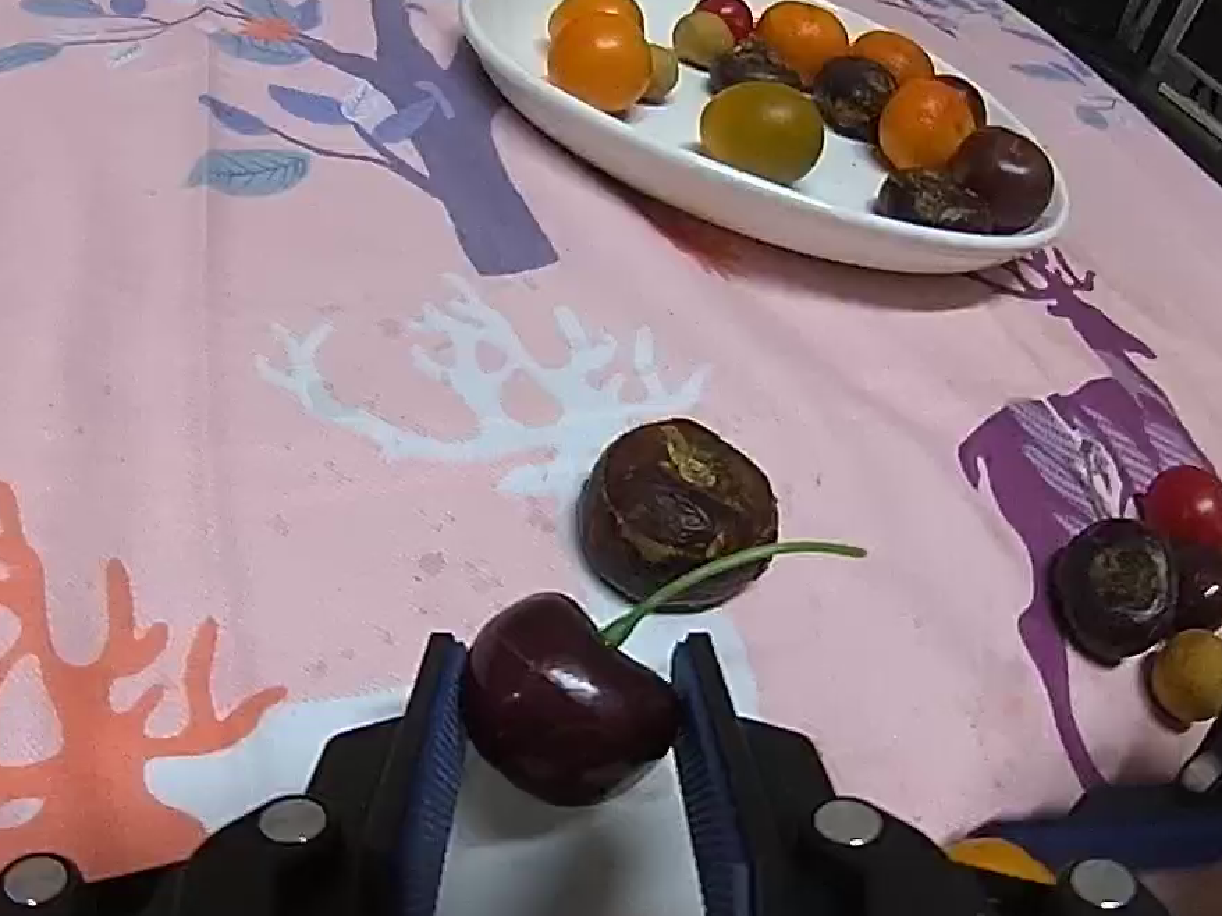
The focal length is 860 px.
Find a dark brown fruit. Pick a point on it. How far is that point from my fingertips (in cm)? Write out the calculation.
Where the fingertips would meet: at (564, 674), depth ≈ 13.1 cm
Dark brown fruit: at (674, 499), depth ≈ 16.6 cm
Forward = object depth − fingertip depth = 16.6 − 13.1 = 3.5 cm
Right of the fingertips ≈ 2.1 cm
Down from the fingertips ≈ -2.5 cm
Straight-line distance = √(forward² + right² + down²) = √(3.5² + 2.1² + (-2.5)²) = 4.8 cm
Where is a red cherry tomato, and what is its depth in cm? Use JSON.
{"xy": [1185, 499], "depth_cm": 20.5}
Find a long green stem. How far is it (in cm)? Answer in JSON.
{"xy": [735, 563], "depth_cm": 16.2}
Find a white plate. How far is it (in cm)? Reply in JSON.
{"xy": [650, 148], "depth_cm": 22.8}
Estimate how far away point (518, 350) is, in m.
0.211
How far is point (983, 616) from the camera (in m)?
0.187
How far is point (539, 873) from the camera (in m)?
0.130
